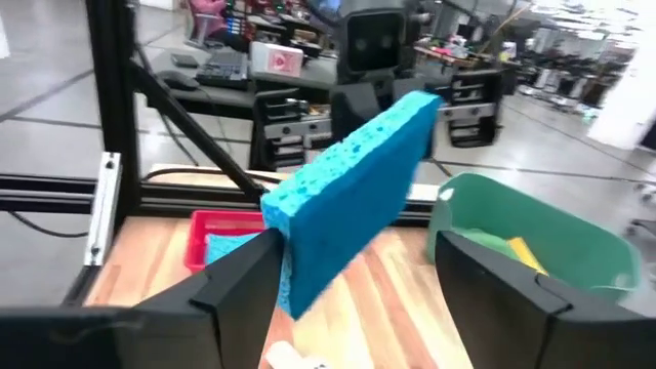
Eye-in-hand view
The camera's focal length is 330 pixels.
Q1. To slide the red basket at pixel <223, 223> to the horizontal centre of the photo, which way should it move, right or left?
A1. Right.

Q2. If the robot turns its camera a little to the left, does the red basket at pixel <223, 223> move toward the middle of the view?
A2. Yes.

